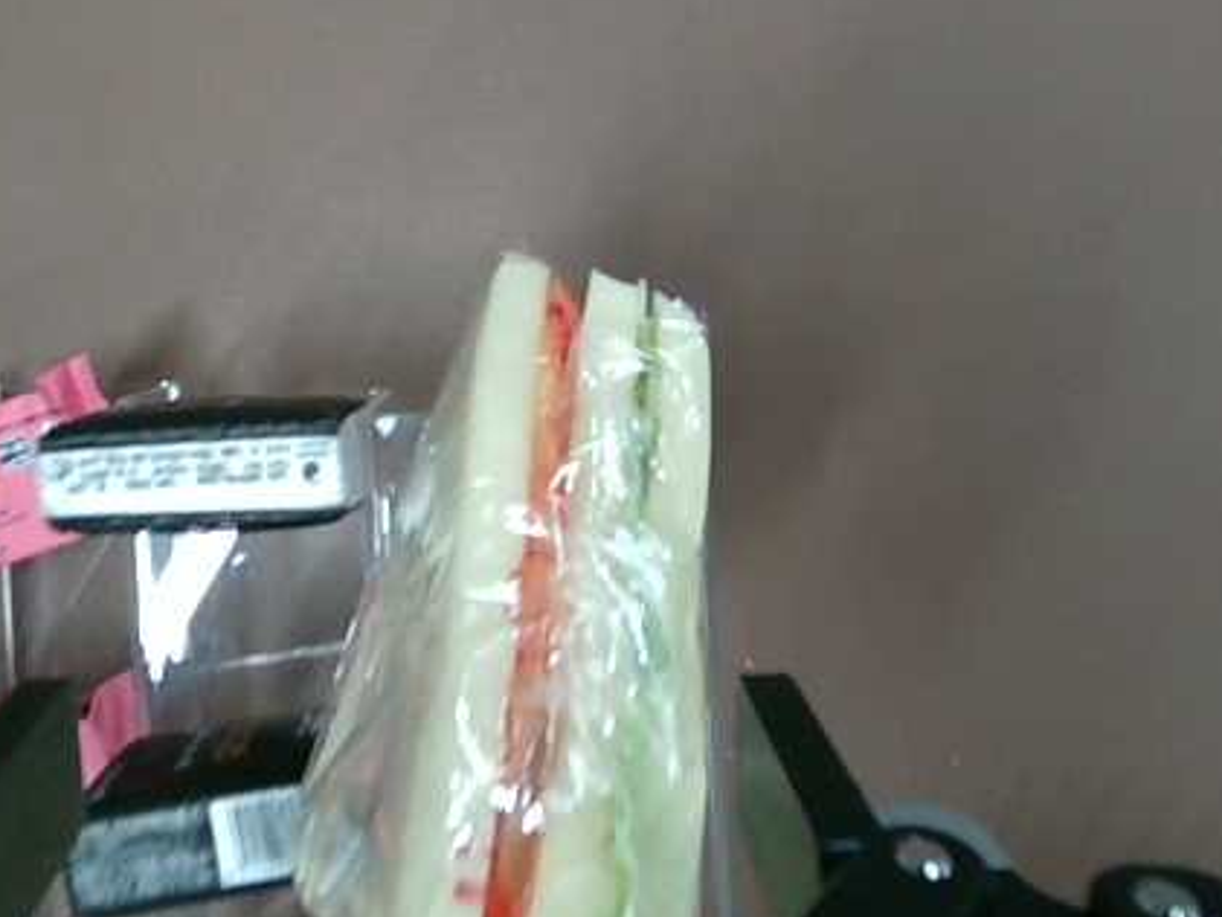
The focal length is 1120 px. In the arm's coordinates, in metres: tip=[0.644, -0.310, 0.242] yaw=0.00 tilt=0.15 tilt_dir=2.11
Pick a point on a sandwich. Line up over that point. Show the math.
Sandwich: at (535, 712)
Spot straight below the gripper: (438, 640)
Offset right in the image ≈ 0.015 m
Offset up in the image ≈ -0.010 m
Image right, in the arm's axes = (cos(yaw), sin(yaw)) = (cos(0.00), sin(0.00)) = (1.000, 0.000)
Image up, in the arm's axes = (-sin(yaw), cos(yaw)) = (0.000, 1.000)
Move = offset right · image right + offset up · image up = 0.015 · (1.000, 0.000) + (-0.010) · (0.000, 1.000) = (0.015, -0.010) m
New position = tip + move = (0.644, -0.310) + (0.015, -0.010) = (0.659, -0.320) m
Length of the move = √(0.015² + (-0.010)²) = 0.018 m
Lined up already (within 0.02 m)? 0.018 < 0.02, so yes
